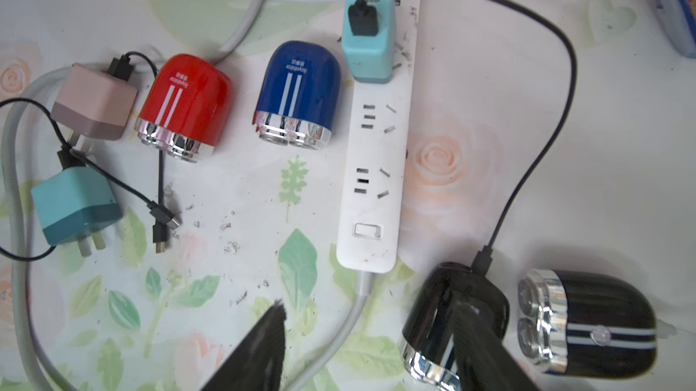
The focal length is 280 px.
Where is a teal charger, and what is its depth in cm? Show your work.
Location: (77, 207)
Endpoints: (60, 172), (88, 235)
Apparent size = √((88 − 60)² + (235 − 172)²) = 69 px
Real size ≈ 4.9 cm
Depth = focal length × real size / apparent size = 280 × 4.9 / 69 = 19.9 cm
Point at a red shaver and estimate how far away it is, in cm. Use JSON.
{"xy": [179, 123], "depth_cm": 19.9}
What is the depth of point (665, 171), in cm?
19.4
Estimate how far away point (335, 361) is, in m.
0.205
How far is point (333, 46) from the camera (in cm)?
22.6
